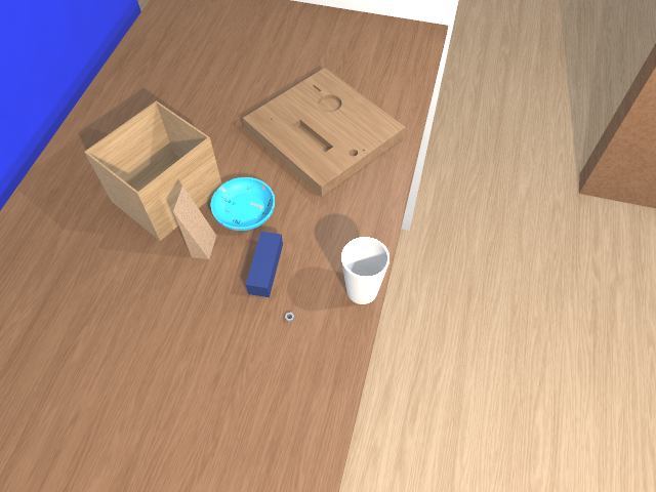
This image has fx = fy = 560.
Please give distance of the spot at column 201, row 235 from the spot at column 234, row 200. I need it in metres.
0.109 m.
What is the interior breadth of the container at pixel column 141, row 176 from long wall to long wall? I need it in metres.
0.122 m.
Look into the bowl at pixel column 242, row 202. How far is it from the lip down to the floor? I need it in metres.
0.020 m.
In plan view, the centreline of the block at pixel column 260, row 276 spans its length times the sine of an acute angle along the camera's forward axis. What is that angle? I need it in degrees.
80°.
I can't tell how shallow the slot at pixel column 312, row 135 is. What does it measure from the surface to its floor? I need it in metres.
0.015 m.
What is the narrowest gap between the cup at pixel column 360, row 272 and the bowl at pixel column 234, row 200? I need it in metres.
0.167 m.
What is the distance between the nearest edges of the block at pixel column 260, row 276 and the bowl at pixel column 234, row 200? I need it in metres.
0.017 m.
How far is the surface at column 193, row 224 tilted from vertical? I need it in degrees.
13°.
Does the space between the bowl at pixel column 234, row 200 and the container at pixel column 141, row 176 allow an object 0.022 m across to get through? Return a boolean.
False
